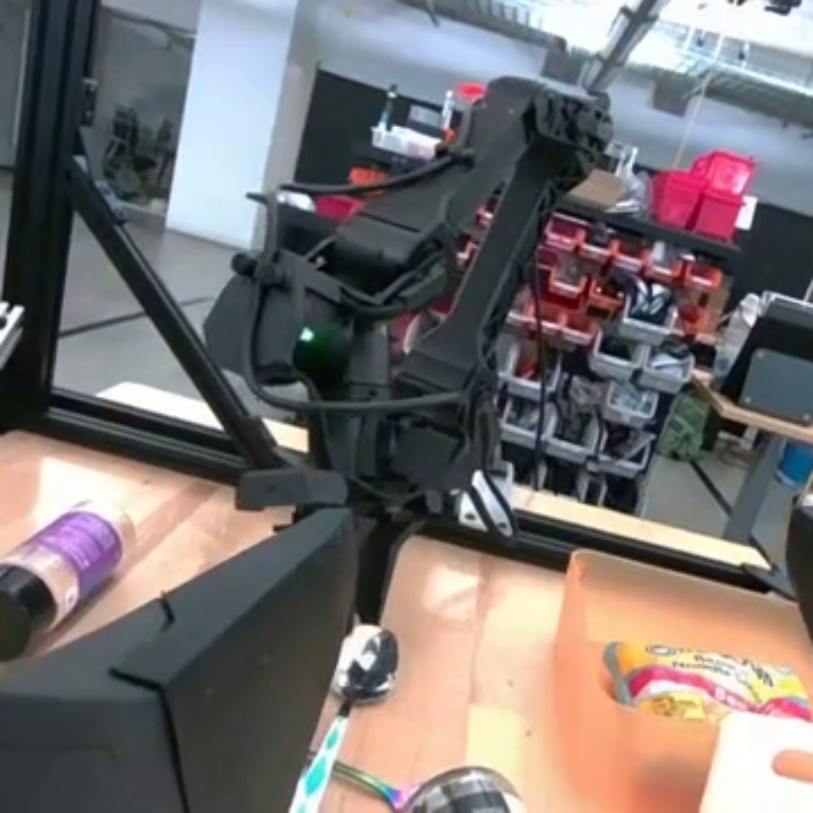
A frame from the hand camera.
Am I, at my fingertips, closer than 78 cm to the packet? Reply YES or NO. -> YES
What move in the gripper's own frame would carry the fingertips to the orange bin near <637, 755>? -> 6.2 cm to the right, 24.8 cm down, 19.8 cm forward
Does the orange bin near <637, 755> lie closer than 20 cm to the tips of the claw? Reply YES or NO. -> NO
